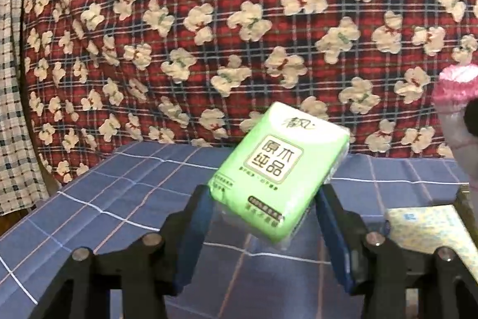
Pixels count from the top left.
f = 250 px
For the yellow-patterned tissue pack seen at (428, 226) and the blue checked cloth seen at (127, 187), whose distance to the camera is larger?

the blue checked cloth

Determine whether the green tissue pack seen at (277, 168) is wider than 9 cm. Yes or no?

no

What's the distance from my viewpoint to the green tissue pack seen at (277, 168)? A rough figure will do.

about 12 cm

